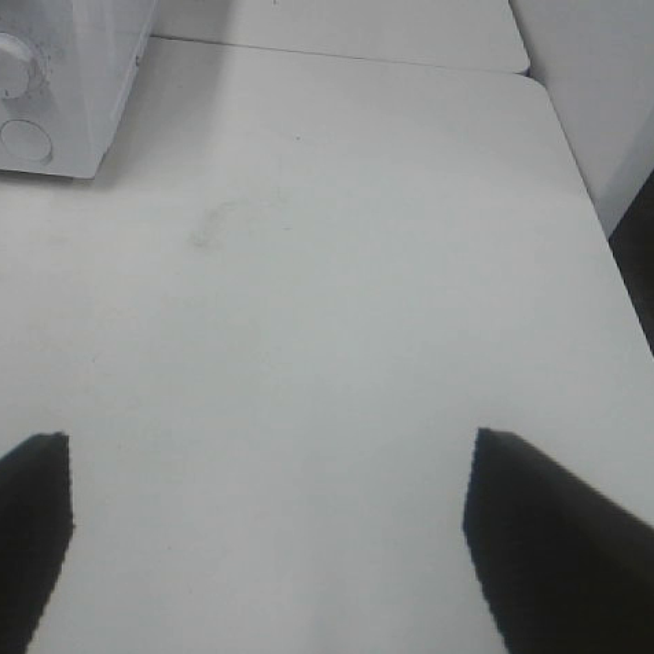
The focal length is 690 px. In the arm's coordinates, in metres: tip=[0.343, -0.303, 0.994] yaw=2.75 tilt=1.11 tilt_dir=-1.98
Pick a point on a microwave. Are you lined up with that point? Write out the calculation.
Microwave: at (63, 81)
Spot straight below the gripper: below the picture
Error right in the picture ≈ -0.121 m
Error up in the picture ≈ 0.347 m
Picture right, in the arm's axes = (cos(yaw), sin(yaw)) = (cos(2.75), sin(2.75)) = (-0.924, 0.382)
Picture up, in the arm's axes = (-sin(yaw), cos(yaw)) = (-0.382, -0.924)
Move = error right × picture right + error up × picture up = -0.121 × (-0.924, 0.382) + 0.347 × (-0.382, -0.924) = (-0.021, -0.367) m
Target = tip + move = (0.343, -0.303) + (-0.021, -0.367) = (0.322, -0.670) m
Distance to move = √((-0.021)² + (-0.367)²) = 0.368 m
Lined up (within 0.02 m)? 0.368 ≥ 0.02, so no
